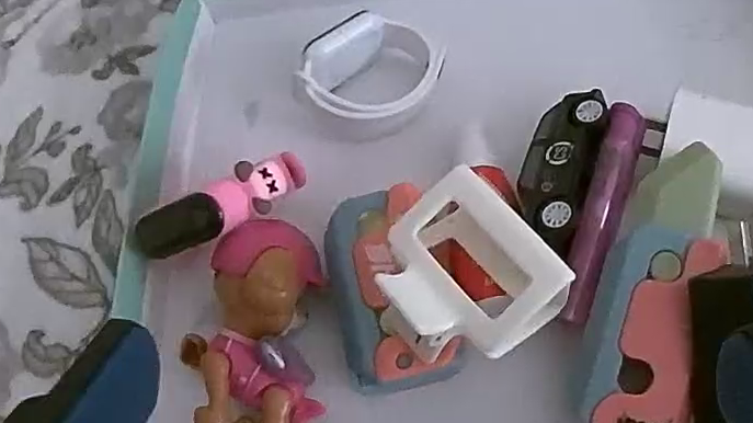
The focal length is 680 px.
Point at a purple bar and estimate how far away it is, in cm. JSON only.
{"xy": [601, 217], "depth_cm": 22.0}
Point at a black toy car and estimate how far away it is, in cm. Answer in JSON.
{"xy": [562, 168], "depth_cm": 23.0}
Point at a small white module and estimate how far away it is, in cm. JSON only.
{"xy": [368, 69], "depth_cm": 30.2}
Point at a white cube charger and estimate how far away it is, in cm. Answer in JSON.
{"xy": [721, 151], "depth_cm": 23.1}
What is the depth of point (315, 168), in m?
0.28
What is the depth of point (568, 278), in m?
0.19
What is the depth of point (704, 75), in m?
0.28
